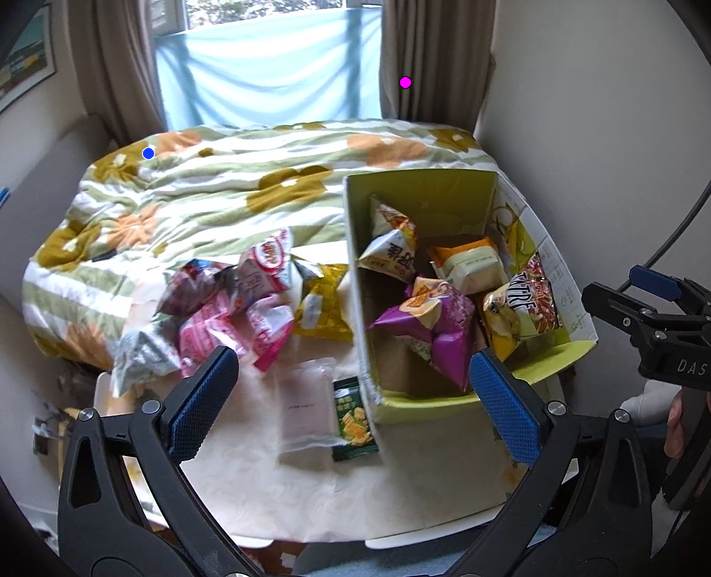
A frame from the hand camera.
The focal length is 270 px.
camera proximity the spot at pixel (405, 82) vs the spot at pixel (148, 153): spot at pixel (148, 153)
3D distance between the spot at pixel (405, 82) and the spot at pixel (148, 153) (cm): 126.8
